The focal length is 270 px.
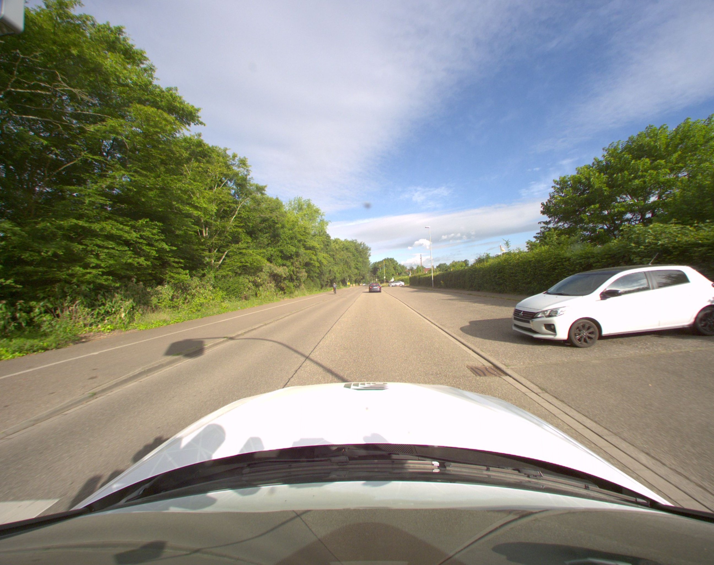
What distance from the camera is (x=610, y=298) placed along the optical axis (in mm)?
5356

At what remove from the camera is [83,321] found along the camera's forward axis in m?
8.93

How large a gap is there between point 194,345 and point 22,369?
2.90 meters

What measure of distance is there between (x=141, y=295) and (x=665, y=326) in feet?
55.5

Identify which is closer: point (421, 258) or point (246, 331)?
point (246, 331)

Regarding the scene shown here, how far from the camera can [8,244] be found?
7.77 metres

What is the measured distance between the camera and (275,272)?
2710cm

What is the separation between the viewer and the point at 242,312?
1575cm

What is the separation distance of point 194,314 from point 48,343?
6.38 metres

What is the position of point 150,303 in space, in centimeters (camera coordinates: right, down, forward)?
(-942, 98, 1190)

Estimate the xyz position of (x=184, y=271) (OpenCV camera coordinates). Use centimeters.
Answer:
(-959, -53, 1447)

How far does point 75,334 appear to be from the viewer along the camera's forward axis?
774cm

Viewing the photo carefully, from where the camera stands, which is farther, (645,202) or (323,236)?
(323,236)

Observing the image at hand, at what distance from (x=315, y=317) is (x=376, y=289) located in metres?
26.7

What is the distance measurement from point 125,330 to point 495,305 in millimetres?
15272

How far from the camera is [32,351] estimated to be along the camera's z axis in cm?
676

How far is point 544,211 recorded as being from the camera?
22.4 metres

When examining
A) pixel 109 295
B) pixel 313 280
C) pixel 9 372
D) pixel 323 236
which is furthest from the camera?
pixel 323 236

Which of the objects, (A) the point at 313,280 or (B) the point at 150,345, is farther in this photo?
(A) the point at 313,280

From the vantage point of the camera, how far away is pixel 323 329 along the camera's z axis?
859cm

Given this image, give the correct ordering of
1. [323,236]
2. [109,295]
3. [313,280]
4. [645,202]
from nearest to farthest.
1. [109,295]
2. [645,202]
3. [313,280]
4. [323,236]

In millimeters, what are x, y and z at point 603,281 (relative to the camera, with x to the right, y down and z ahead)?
(4911, 11, 5441)

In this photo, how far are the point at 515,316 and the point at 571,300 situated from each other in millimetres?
1255
